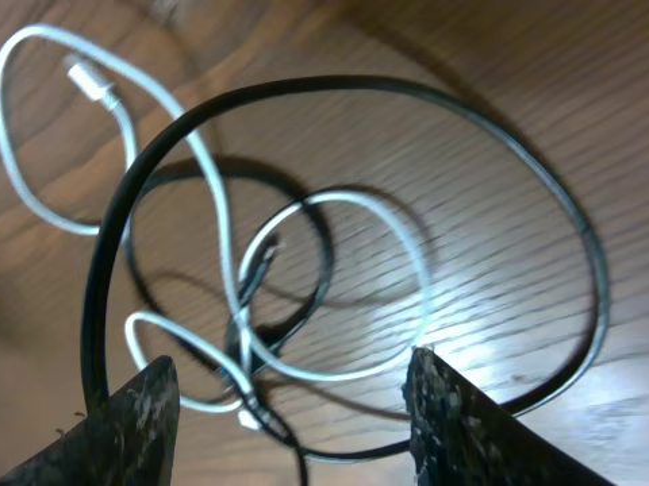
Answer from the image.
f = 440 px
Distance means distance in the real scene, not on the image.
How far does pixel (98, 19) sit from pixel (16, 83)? 6.3 cm
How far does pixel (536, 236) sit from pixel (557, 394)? 6.7 cm
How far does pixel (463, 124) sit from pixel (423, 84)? 2.0 cm
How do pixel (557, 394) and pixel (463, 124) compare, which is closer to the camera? pixel (463, 124)
